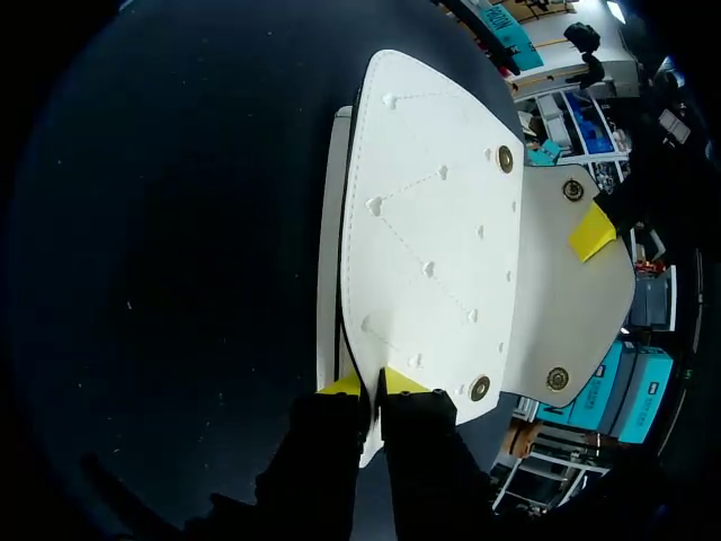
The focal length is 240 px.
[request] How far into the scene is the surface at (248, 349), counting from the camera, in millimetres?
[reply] about 99 mm
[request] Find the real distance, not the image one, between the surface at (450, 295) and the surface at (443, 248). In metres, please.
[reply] about 0.027 m
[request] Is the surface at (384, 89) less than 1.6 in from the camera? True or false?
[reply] false
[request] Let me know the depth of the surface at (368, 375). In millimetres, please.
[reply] about 97 mm
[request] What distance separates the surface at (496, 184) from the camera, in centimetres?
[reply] about 14.1 cm
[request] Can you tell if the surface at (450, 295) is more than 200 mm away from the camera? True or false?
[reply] false
